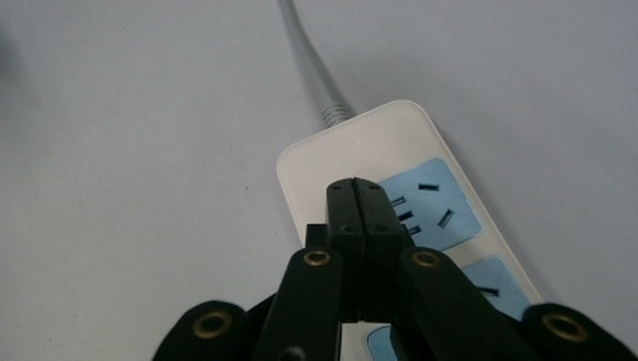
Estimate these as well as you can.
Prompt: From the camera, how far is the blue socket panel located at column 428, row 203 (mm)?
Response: 127

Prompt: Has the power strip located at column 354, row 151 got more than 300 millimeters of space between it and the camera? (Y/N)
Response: N

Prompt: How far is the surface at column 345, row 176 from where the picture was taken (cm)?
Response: 13.7

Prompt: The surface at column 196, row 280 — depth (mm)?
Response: 159

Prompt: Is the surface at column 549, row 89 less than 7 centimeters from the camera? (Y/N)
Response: N

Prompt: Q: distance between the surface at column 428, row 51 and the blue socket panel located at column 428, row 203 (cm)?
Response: 9.8

